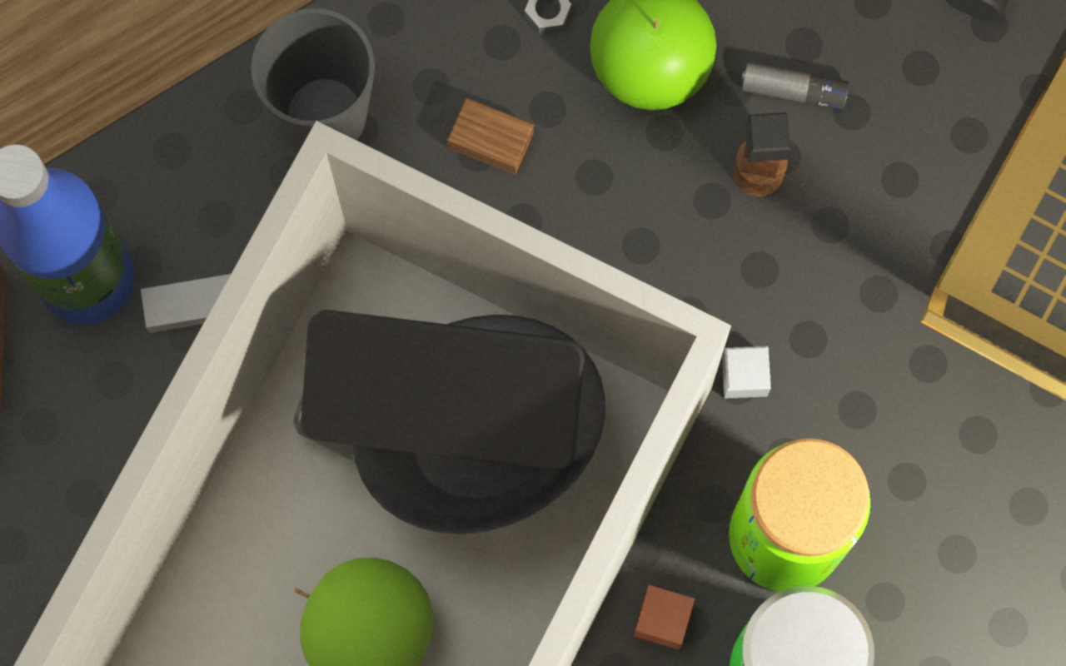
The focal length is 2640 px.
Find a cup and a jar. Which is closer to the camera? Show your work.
Cup: at (315, 72), depth ≈ 165.7 cm
Jar: at (799, 514), depth ≈ 145.7 cm
Comparison: 145.7 < 165.7
Closer to the camera: jar
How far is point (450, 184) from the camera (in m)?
1.66
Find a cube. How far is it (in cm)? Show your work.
Pixel: (746, 372)
Edges: (745, 347), (747, 396)
Size in the image = √((747 - 745)² + (396 - 347)²) = 49 px
Real size ≈ 3.0 cm
Distance = focal length × real size / size in the image = 2640 × 3.0 / 49 = 161.6 cm
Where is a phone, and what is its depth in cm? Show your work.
Pixel: (442, 390)
Edges: (304, 373), (579, 407)
Size in the image = √((579 - 304)² + (407 - 373)²) = 277 px
Real size ≈ 15.8 cm
Distance = focal length × real size / size in the image = 2640 × 15.8 / 277 = 150.6 cm
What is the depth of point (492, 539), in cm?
160.2
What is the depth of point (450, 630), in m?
1.59
